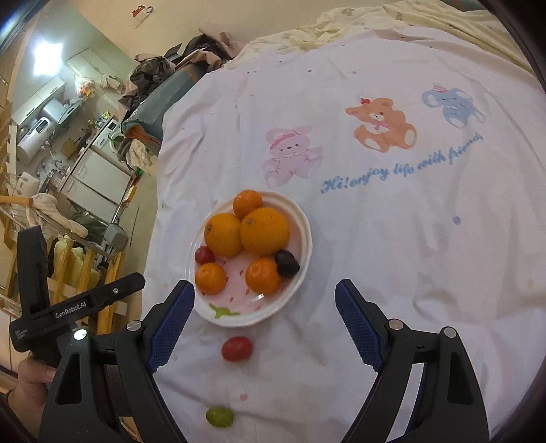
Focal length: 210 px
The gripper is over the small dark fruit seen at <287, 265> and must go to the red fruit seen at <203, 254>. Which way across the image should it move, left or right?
left
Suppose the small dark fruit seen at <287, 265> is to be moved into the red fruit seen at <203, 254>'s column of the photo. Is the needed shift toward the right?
no
